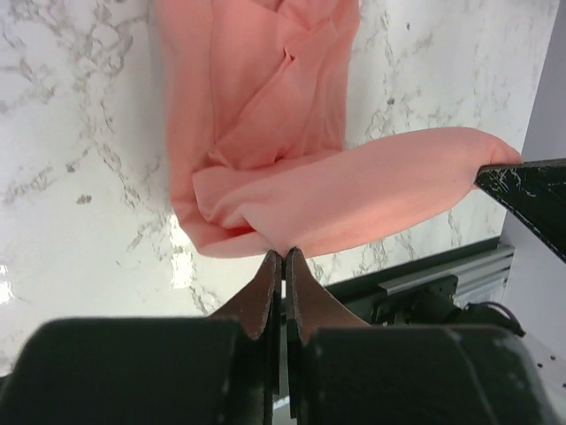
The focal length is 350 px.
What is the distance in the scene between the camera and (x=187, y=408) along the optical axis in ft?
0.095

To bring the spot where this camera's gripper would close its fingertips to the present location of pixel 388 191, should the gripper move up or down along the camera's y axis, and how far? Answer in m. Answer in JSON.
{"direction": "up", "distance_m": 0.031}

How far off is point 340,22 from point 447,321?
411 mm

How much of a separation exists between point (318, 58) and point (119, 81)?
0.175 metres

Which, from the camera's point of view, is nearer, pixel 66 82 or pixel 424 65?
pixel 66 82

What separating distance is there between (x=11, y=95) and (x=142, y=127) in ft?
0.273

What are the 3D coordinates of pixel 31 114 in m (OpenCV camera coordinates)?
(-0.177, -0.068, 0.236)

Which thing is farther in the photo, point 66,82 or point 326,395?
point 66,82

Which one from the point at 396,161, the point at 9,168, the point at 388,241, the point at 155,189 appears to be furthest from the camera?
the point at 388,241

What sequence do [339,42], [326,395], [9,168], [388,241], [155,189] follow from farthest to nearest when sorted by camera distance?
[388,241] → [339,42] → [155,189] → [9,168] → [326,395]

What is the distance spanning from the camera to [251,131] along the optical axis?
30.5cm

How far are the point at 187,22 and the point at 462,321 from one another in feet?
1.568

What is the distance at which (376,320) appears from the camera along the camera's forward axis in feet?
1.670

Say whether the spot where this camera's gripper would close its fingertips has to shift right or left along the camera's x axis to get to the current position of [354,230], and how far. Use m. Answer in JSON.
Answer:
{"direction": "right", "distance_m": 0.036}

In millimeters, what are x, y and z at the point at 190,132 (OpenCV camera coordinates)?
(-79, -66, 282)

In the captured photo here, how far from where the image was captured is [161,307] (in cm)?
32.9

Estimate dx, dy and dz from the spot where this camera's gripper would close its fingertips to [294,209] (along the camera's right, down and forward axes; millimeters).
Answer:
(5, -21, 13)

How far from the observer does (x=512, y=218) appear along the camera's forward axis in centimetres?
70.4

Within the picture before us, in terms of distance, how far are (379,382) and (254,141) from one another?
0.293m

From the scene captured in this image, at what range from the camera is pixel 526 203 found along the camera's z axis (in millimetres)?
213

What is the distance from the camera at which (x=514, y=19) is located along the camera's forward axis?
494 millimetres

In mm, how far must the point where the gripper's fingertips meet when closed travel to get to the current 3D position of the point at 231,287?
231

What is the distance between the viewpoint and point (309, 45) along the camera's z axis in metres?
0.313

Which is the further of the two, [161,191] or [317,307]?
[161,191]

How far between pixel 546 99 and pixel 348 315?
71.3 centimetres

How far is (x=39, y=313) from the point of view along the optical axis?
0.274 meters

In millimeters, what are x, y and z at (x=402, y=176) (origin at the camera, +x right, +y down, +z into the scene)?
(64, -21, 193)
